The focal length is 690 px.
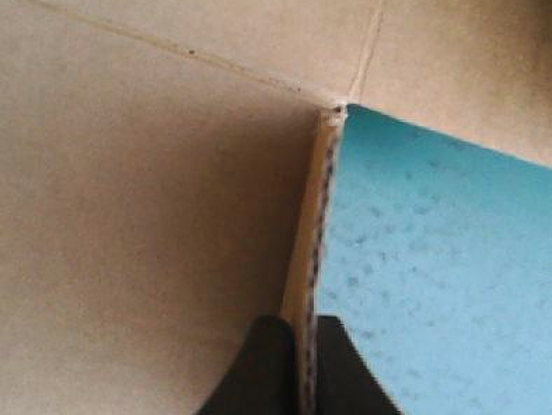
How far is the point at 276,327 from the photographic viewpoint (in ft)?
0.373

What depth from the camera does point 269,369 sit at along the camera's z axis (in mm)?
98

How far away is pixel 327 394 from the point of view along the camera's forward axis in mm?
93

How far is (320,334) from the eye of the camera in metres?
0.110

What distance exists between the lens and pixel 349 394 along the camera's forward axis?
0.092 meters
